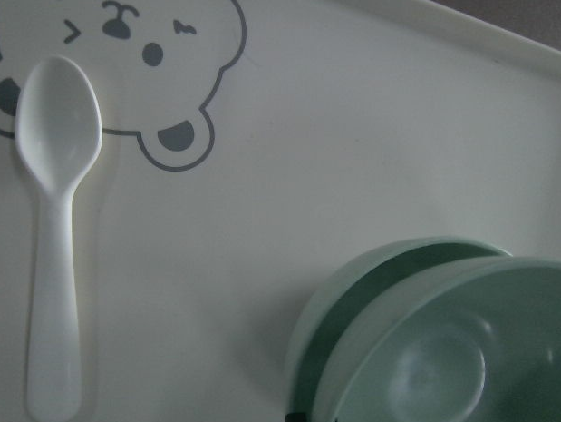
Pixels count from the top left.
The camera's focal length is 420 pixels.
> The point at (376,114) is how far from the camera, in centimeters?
21.8 centimeters
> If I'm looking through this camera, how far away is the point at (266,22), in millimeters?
200 millimeters
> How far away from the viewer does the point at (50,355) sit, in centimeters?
18.3 centimeters
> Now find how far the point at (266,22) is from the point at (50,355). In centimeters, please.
17.9 centimeters
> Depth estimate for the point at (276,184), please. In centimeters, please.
20.7 centimeters
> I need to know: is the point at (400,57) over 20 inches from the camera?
Nope
